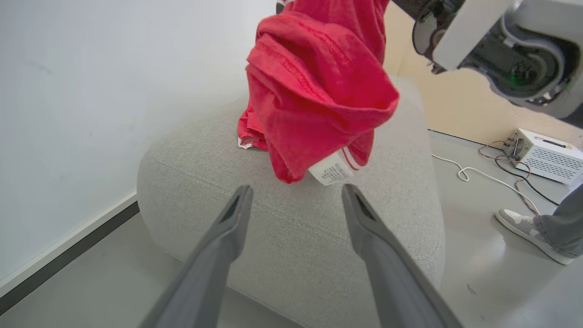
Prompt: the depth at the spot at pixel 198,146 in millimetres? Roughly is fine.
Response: Somewhere near 399mm.

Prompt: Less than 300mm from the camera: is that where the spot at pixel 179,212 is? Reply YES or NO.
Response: NO

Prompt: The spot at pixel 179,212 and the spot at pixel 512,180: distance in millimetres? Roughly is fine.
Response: Just about 1664mm.

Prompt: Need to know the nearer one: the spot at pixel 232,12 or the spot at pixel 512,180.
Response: It's the spot at pixel 232,12.

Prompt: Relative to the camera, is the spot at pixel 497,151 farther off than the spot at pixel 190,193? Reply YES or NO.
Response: YES

